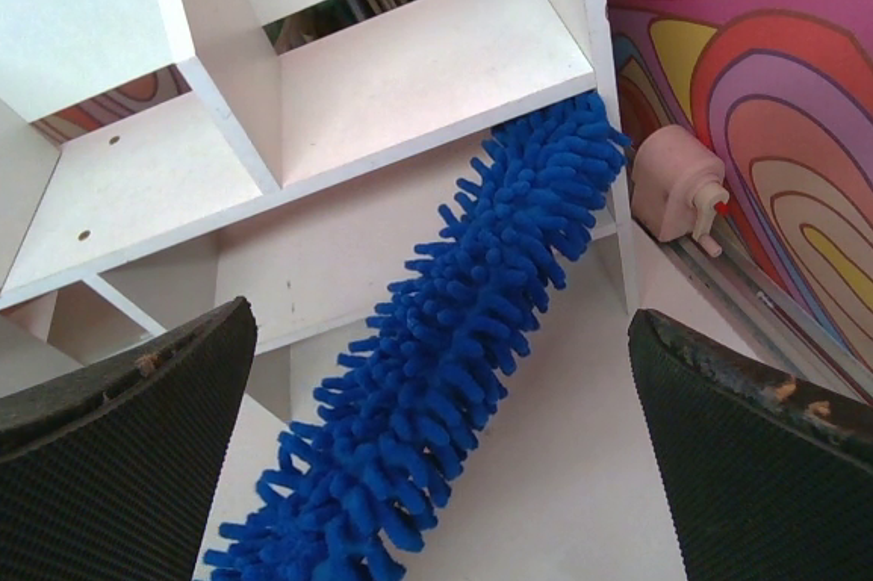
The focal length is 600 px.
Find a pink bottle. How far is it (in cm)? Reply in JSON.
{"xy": [680, 192], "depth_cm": 49.4}
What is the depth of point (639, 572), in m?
0.385
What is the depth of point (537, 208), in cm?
31.2
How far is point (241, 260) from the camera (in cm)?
49.7
